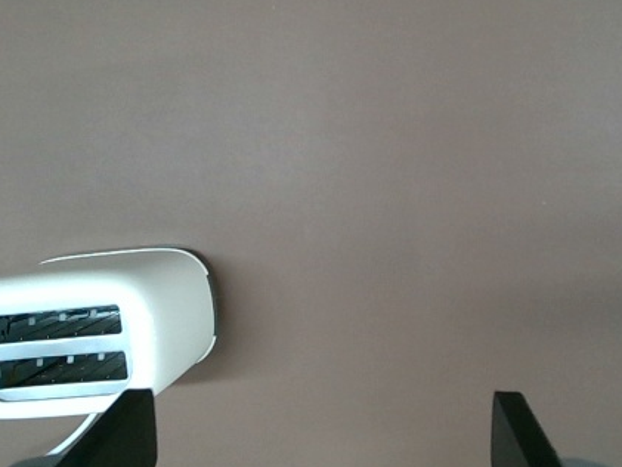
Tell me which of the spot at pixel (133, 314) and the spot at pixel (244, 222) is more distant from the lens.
The spot at pixel (244, 222) sits farther back.
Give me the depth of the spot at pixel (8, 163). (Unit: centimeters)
69.2cm, roughly.
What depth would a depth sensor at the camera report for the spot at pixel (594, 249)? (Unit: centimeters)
About 59.5cm.
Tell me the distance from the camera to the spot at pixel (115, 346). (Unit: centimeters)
The spot at pixel (115, 346) sits about 54.2cm away.
